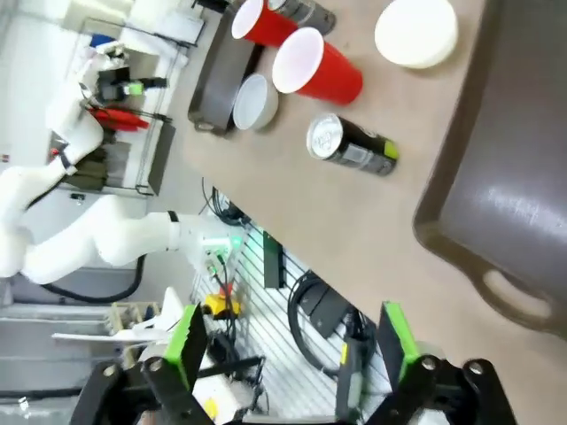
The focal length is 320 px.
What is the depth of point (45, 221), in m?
3.64
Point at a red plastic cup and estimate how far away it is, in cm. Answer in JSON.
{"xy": [310, 68], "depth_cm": 37.5}
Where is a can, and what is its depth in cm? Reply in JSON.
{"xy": [337, 141], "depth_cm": 32.0}
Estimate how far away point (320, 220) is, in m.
0.49
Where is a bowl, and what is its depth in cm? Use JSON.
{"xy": [254, 110], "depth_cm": 60.5}
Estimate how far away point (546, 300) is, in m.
0.23
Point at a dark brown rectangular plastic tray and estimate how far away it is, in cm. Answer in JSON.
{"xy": [491, 214], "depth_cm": 29.2}
